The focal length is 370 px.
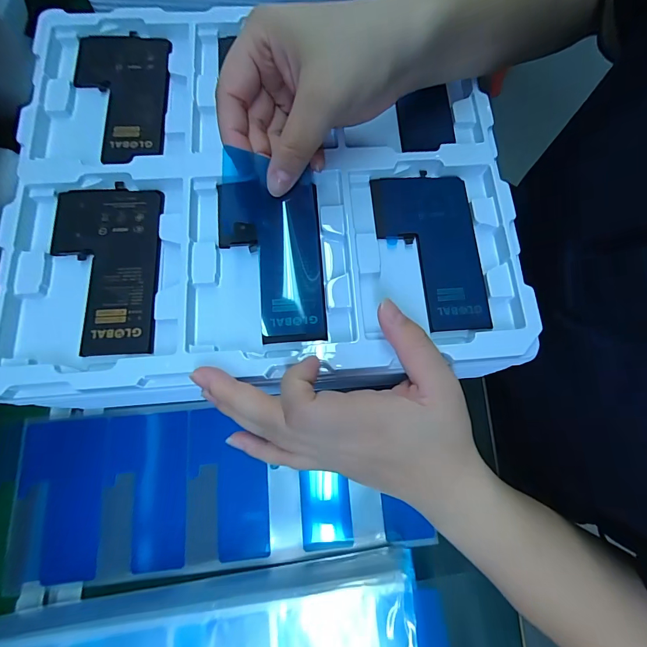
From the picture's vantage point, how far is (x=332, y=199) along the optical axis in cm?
24.7

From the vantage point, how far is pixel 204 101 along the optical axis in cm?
26.6

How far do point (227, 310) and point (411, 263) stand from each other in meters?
0.12

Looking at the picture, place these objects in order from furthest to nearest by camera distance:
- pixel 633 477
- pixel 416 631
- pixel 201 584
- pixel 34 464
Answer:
pixel 34 464, pixel 201 584, pixel 416 631, pixel 633 477

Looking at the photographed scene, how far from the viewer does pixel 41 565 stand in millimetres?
265

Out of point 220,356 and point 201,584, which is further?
point 201,584

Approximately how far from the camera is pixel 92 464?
0.28 m

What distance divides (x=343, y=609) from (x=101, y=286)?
0.24m

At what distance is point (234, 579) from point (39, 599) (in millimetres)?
131

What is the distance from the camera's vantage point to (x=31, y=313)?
23.1 cm

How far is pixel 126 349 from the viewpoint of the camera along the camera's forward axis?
0.22m

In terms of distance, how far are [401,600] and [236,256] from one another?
0.773ft

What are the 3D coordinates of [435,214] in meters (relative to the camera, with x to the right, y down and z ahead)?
(0.076, -0.074, 0.242)

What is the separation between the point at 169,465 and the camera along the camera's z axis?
27.9 cm

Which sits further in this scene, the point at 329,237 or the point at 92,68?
the point at 92,68

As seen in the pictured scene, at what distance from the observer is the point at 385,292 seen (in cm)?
23.0

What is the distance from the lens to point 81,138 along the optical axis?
26.1cm

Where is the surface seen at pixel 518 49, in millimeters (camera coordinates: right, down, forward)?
(143, -201, 260)

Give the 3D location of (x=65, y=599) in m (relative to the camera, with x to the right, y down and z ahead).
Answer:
(-0.170, 0.184, 0.255)

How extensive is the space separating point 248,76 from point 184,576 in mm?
315

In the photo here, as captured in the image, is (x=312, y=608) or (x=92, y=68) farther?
(x=92, y=68)

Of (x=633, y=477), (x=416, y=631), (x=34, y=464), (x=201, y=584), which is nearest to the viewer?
(x=633, y=477)

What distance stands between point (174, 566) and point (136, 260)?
0.21 m
